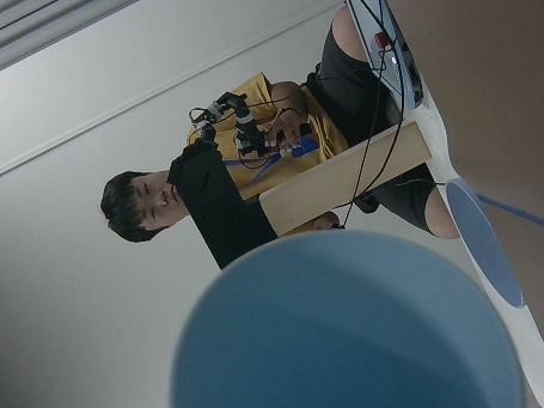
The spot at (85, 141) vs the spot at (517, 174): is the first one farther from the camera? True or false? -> true
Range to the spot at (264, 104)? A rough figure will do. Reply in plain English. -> 1.7 meters or so.
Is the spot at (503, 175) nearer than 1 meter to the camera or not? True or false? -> true
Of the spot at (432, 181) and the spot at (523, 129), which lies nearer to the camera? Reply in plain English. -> The spot at (523, 129) is closer to the camera.
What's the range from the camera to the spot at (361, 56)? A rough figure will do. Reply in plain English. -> Around 1.3 meters.
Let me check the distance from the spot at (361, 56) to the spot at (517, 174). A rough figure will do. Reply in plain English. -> Close to 0.9 meters.
